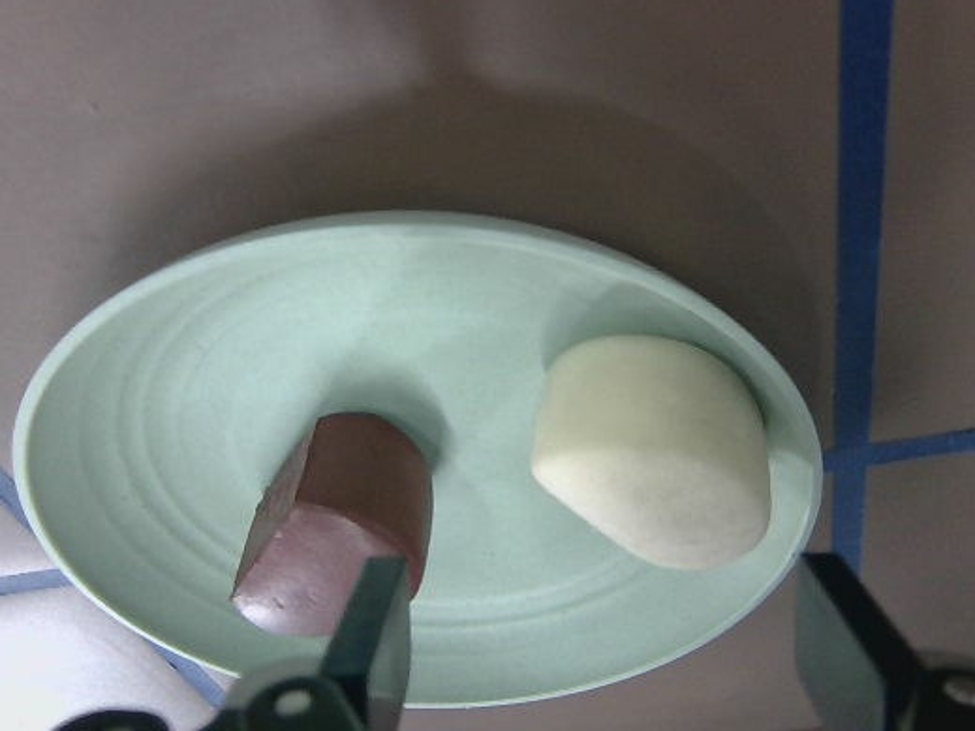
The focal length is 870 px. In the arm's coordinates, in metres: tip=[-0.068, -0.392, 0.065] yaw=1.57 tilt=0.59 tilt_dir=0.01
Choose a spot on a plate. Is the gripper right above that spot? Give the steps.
Plate: at (423, 318)
Where the gripper would land: (586, 444)
Error right in the image ≈ -0.037 m
Error up in the image ≈ 0.009 m
Image right, in the arm's axes = (cos(yaw), sin(yaw)) = (cos(1.57), sin(1.57)) = (0.001, 1.000)
Image up, in the arm's axes = (-sin(yaw), cos(yaw)) = (-1.000, 0.001)
Move = error right × image right + error up × image up = -0.037 × (0.001, 1.000) + 0.009 × (-1.000, 0.001) = (-0.009, -0.037) m
Target = tip + move = (-0.068, -0.392) + (-0.009, -0.037) = (-0.077, -0.429) m
Distance to move = √((-0.009)² + (-0.037)²) = 0.038 m
Lined up (within 0.02 m)? 0.038 ≥ 0.02, so no
